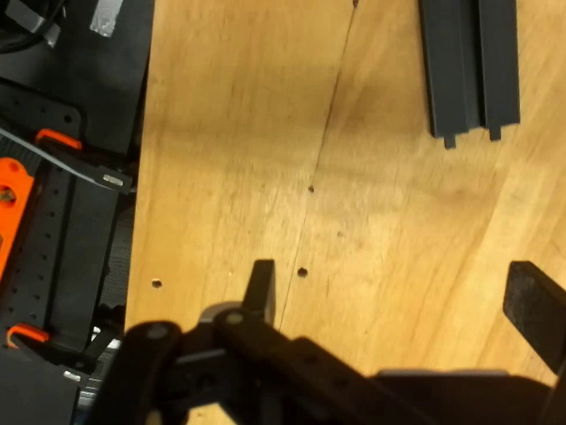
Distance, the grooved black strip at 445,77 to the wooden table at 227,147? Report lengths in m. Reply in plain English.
The actual distance between the grooved black strip at 445,77 and the wooden table at 227,147 is close to 0.176 m.
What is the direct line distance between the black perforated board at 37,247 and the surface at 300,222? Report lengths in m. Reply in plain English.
The 3D distance between the black perforated board at 37,247 and the surface at 300,222 comes to 0.300 m.
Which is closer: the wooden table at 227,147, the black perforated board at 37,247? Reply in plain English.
In this photo, of the wooden table at 227,147 and the black perforated board at 37,247, the one closer to the camera is the wooden table.
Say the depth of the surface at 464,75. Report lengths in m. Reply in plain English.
From the viewpoint of this photo, the surface at 464,75 is 0.313 m away.
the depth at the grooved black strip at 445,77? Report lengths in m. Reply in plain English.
The depth of the grooved black strip at 445,77 is 0.313 m.
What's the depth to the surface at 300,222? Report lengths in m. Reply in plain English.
The surface at 300,222 is at a depth of 0.370 m.
